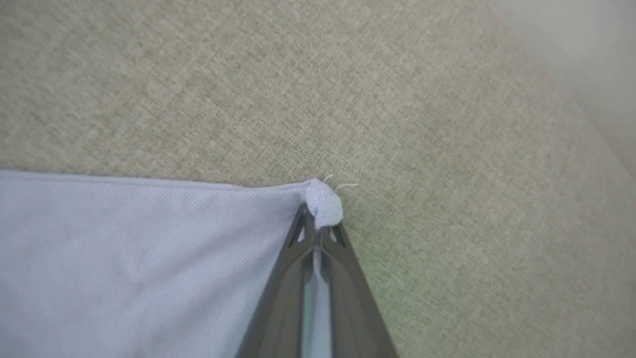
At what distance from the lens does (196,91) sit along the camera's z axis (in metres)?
0.09
